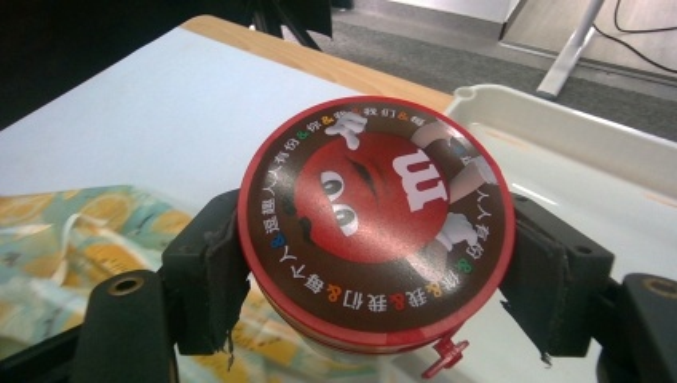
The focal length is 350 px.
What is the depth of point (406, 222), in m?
0.08
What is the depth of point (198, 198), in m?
0.29
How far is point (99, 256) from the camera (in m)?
0.21
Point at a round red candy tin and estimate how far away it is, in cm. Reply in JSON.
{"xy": [377, 219], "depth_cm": 7.9}
